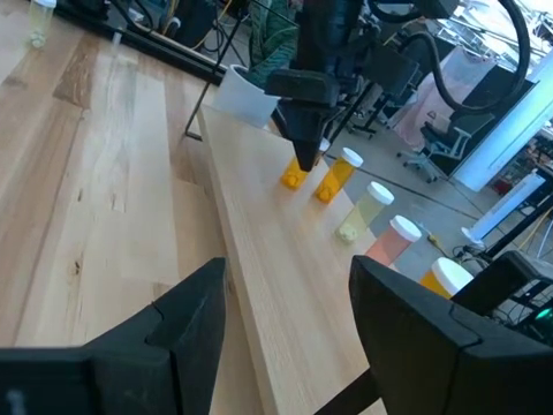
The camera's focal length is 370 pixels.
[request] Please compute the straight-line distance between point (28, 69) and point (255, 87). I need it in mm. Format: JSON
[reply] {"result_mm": 301}
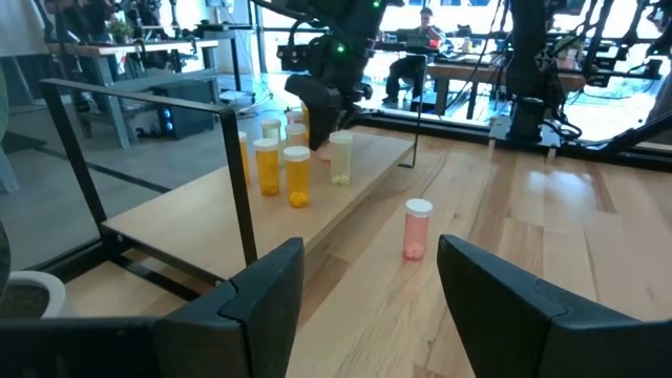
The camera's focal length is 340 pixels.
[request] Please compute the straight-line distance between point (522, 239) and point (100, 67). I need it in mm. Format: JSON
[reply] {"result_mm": 3579}
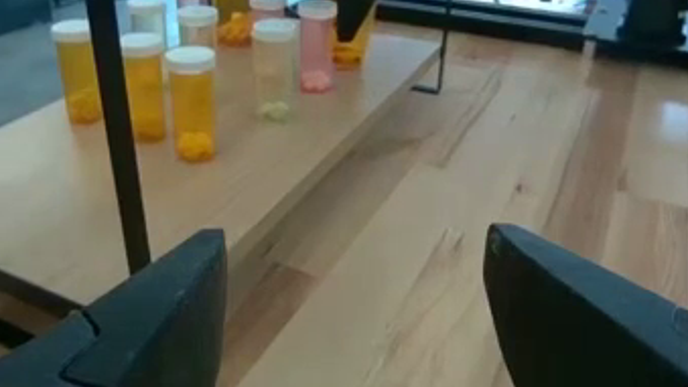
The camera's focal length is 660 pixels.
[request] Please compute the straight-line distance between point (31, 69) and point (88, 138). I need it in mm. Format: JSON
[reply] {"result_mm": 2815}
